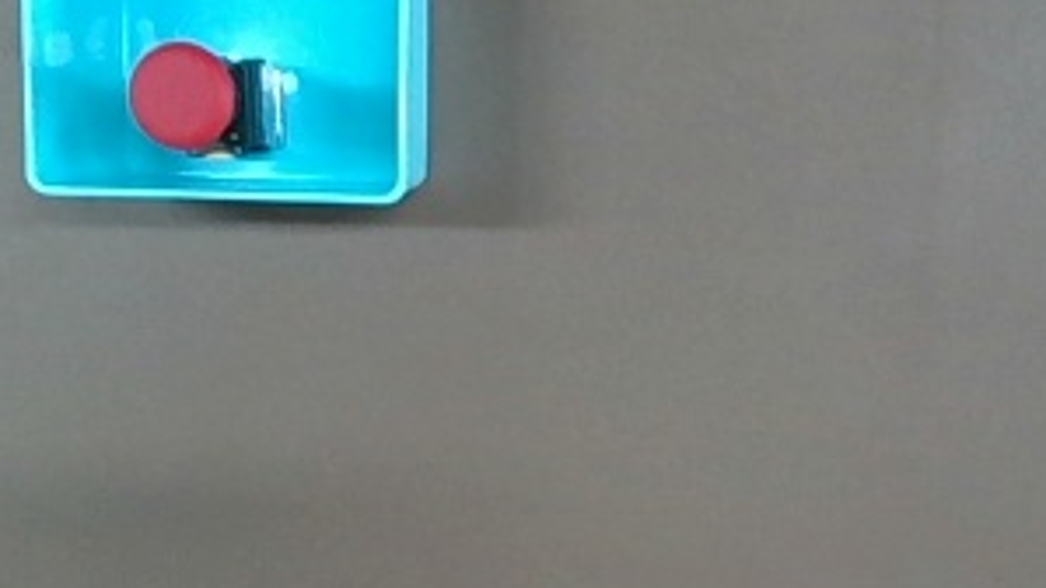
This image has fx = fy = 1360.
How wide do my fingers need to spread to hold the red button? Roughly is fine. Probably around 0.04 meters.
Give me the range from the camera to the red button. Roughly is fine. 0.49 meters or so.
